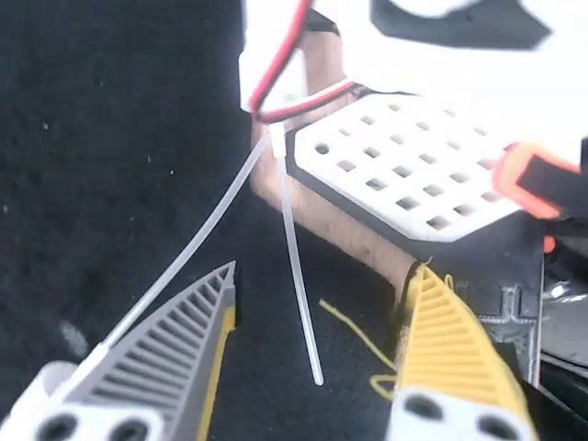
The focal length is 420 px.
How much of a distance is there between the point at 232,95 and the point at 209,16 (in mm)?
33

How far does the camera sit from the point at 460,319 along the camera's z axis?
4.13 inches

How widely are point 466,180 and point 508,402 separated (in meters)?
0.073

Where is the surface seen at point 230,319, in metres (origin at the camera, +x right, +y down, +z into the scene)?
(-0.015, 0.029, 0.116)

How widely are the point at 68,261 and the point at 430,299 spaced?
0.131 meters

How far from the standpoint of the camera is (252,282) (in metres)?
0.154

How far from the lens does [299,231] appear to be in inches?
6.20

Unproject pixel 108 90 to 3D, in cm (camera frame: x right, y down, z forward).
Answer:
(-6.9, -4.9, 16.8)

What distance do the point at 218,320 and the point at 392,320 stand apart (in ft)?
0.243

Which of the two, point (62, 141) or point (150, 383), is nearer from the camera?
point (150, 383)

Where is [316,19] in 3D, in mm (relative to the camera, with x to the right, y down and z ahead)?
(12, -71, 154)

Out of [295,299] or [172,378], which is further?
[295,299]

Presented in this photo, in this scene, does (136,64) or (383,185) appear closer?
(383,185)

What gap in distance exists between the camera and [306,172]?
152 mm

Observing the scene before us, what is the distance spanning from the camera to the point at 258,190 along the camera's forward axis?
160mm

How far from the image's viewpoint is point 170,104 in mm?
167

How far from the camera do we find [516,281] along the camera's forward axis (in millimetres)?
147

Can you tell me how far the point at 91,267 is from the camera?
16.0cm

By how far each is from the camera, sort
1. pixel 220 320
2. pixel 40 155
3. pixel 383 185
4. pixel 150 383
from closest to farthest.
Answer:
1. pixel 150 383
2. pixel 220 320
3. pixel 383 185
4. pixel 40 155

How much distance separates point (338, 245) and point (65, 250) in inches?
4.11

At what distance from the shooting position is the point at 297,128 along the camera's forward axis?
0.155m

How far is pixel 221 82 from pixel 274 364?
0.359ft

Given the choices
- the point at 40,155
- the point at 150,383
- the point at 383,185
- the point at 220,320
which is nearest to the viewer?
the point at 150,383
